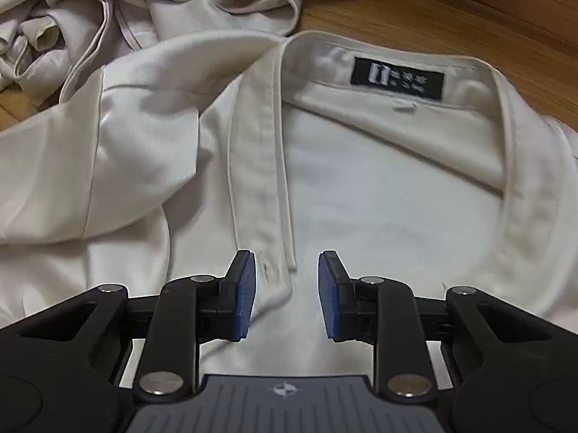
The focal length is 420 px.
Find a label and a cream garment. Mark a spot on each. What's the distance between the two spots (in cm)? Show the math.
Label: pixel (400, 79), depth ~ 24.4 cm
Cream garment: pixel (246, 118), depth ~ 23.1 cm
Gap across the image ~ 9.4 cm
Depth gap = 24.4 - 23.1 = 1.3 cm
Total distance = sqrt(gap across the image**2 + depth gap**2) = sqrt(9.4**2 + 1.3**2) = 9.5 cm
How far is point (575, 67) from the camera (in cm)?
25.1
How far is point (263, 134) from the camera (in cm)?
22.5
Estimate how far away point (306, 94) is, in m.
0.251
